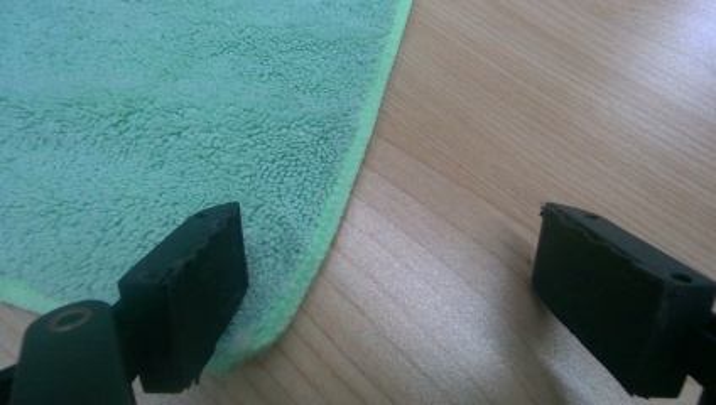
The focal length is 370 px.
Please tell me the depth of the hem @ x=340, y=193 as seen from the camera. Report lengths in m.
Approx. 0.114 m.

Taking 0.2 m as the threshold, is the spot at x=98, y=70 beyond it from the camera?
No.

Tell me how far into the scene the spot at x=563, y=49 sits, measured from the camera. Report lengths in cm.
Approx. 13.9 cm.

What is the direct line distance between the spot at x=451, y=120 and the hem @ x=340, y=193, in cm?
Approx. 4.7 cm.

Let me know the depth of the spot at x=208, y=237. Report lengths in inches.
Approx. 2.9 in.

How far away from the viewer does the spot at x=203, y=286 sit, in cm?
Approx. 7.1 cm.

